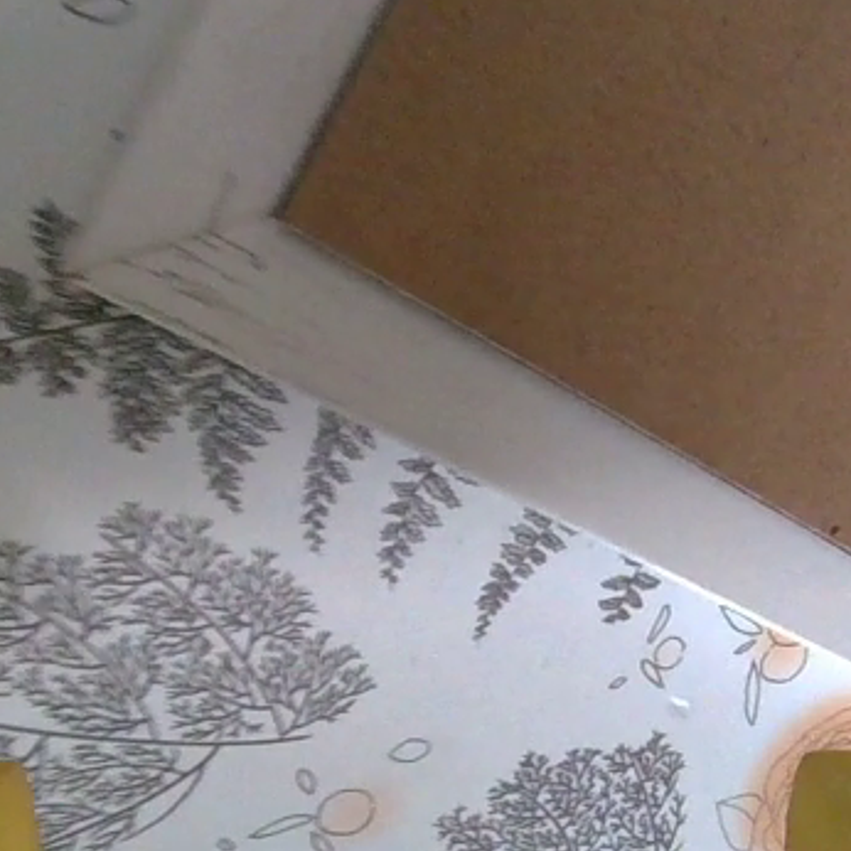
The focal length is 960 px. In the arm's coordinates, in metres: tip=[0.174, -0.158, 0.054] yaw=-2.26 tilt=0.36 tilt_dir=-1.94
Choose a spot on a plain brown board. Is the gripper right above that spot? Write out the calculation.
Plain brown board: at (832, 180)
Where the gripper would land: (306, 600)
Error right in the picture ~ 0.078 m
Error up in the picture ~ 0.054 m
Picture right, in the arm's axes = (cos(yaw), sin(yaw)) = (cos(-2.26), sin(-2.26)) = (-0.636, -0.772)
Picture up, in the arm's axes = (-sin(yaw), cos(yaw)) = (0.772, -0.636)
Move = error right * picture right + error up * picture up = 0.078 * (-0.636, -0.772) + 0.054 * (0.772, -0.636) = (-0.008, -0.095) m
Target = tip + move = (0.174, -0.158) + (-0.008, -0.095) = (0.166, -0.253) m
Distance to move = sqrt((-0.008)**2 + (-0.095)**2) = 0.095 m
Lined up (within 0.02 m)? 0.095 >= 0.02, so no
